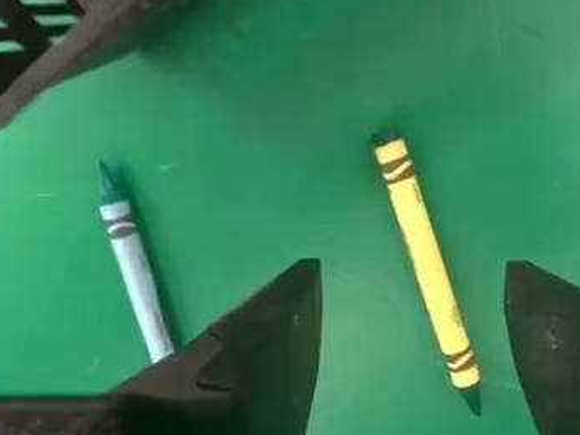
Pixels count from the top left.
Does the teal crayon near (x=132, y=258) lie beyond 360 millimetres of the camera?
No

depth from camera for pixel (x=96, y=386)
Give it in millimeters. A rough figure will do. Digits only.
214

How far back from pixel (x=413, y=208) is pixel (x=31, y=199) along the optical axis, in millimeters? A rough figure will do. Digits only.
48

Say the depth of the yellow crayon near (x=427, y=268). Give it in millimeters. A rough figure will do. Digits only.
156

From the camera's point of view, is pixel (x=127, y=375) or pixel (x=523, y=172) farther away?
pixel (x=127, y=375)

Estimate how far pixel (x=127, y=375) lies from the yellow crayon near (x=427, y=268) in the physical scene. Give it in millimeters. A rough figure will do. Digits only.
118

